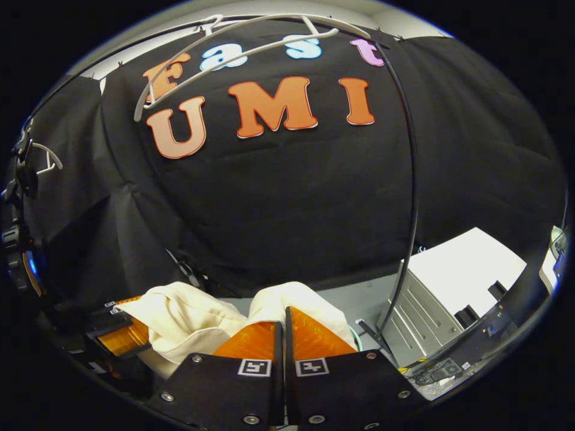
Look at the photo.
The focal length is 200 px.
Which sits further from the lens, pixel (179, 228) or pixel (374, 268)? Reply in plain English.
From the camera's viewpoint, the farther of pixel (374, 268) and pixel (179, 228) is pixel (374, 268).
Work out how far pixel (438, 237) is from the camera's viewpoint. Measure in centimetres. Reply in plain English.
The depth of pixel (438, 237) is 112.6 cm.
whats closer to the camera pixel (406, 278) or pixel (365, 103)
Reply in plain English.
In this photo, of pixel (406, 278) and pixel (365, 103), the one closer to the camera is pixel (406, 278).
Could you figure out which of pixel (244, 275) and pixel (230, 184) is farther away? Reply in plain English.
Of pixel (244, 275) and pixel (230, 184), the one farther from the camera is pixel (244, 275).
